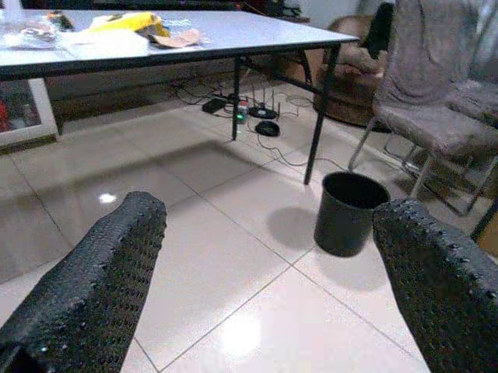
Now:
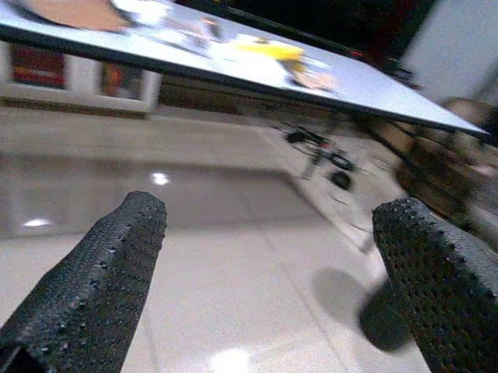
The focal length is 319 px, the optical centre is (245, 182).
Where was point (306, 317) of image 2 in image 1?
[271, 257]
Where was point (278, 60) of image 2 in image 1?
[136, 31]
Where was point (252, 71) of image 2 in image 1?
[110, 49]
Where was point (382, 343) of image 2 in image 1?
[342, 251]
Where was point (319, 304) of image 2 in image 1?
[279, 242]
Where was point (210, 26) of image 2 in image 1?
[58, 20]
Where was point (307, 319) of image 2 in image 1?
[272, 259]
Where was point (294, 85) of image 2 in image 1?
[161, 50]
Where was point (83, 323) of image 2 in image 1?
on the gripper
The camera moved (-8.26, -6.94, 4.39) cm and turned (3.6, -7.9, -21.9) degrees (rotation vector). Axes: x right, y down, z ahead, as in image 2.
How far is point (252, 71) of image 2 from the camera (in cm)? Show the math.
Match in image 1: (110, 49)
Lens distortion: small
With the camera's turn undone = (110, 49) rotated by (-3.6, 7.9, 21.9) degrees = (212, 46)
Shift in x = 212 - 252 = -40 px
Pixels from centre = 212 - 245 = -33 px
Depth = (focal length · move right - pixels from centre · move ahead) / shift = (319 · (-8.26) - (-33) · 4.39) / (-40) = (-2634.94 - (-144.87)) / (-40) = -2490.07 / (-40) = 62.3 cm
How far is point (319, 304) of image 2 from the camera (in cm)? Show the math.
Match in image 1: (279, 242)
Lens distortion: small
With the camera's turn undone = (279, 242) rotated by (-3.6, 7.9, 21.9) degrees = (294, 281)
Shift in x = 294 - 319 = -25 px
Pixels from centre = 294 - 245 = 49 px
Depth = (focal length · move right - pixels from centre · move ahead) / shift = (319 · (-8.26) - 49 · 4.39) / (-25) = (-2634.94 - 215.11) / (-25) = -2850.05 / (-25) = 114.0 cm
